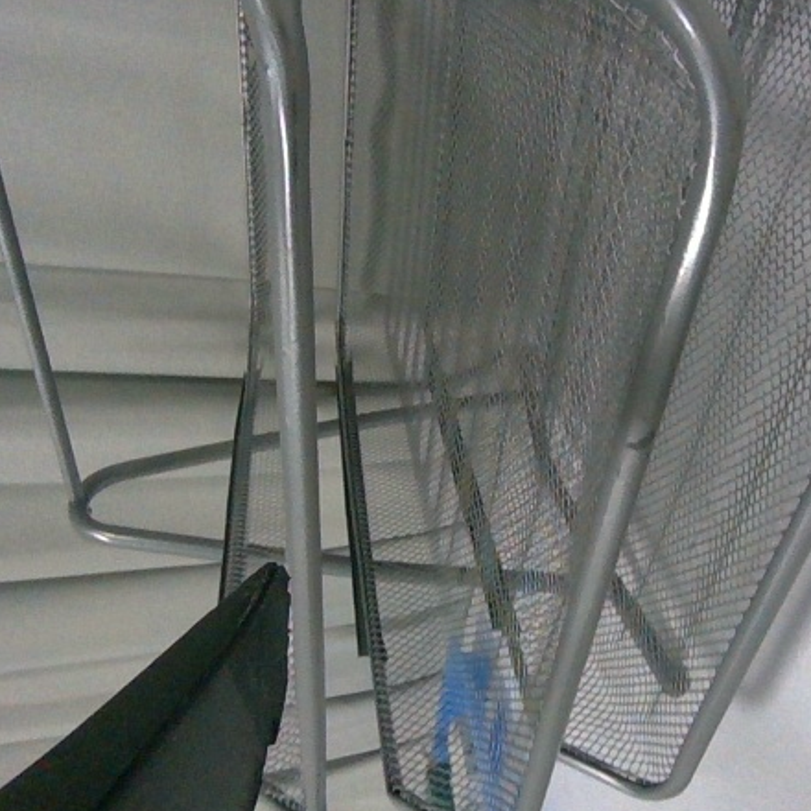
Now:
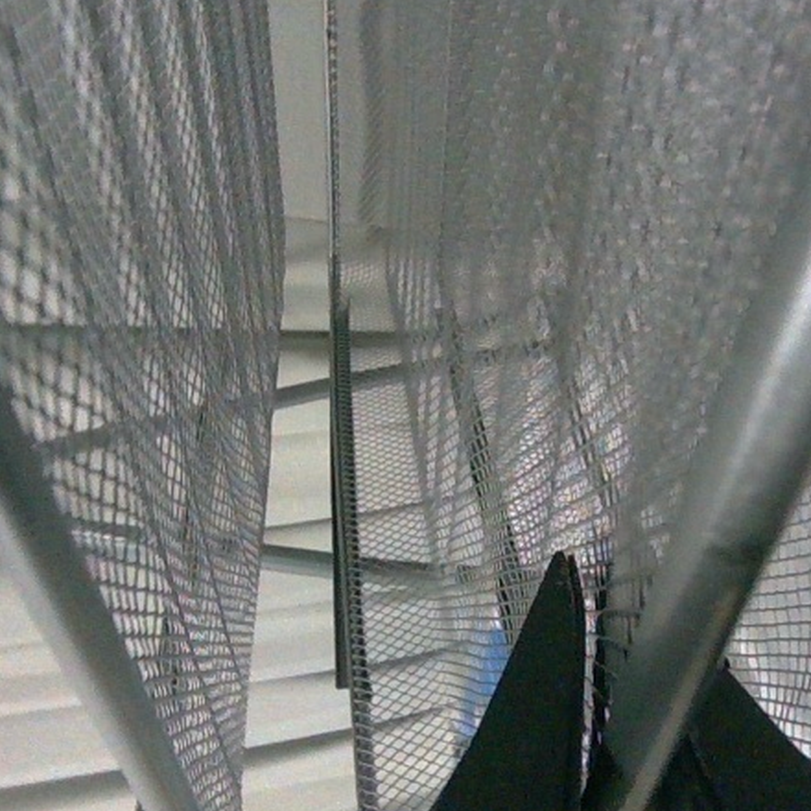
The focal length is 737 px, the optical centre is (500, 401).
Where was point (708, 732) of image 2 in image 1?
on the gripper
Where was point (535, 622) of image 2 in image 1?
on the gripper
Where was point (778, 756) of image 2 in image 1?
on the gripper
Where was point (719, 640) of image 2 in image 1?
on the gripper
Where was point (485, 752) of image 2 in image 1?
on the gripper
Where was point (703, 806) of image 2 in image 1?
on the gripper
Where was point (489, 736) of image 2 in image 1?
on the gripper
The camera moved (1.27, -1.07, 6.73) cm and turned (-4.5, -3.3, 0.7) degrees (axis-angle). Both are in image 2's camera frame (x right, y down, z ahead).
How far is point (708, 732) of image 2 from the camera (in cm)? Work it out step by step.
In image 1: it moves with the camera, so can't triangulate
Depth: about 6.6 cm
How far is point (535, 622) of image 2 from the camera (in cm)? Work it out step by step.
In image 1: it moves with the camera, so can't triangulate
Depth: about 8.0 cm
